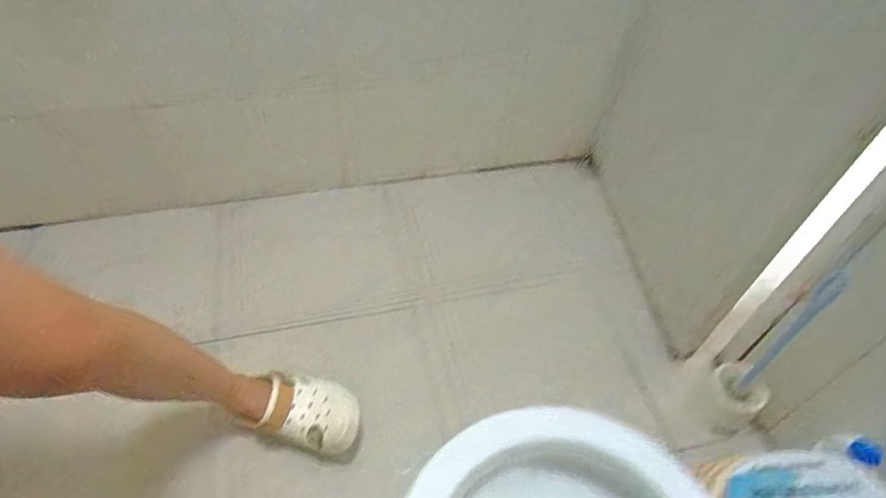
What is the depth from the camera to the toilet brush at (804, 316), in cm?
91.9
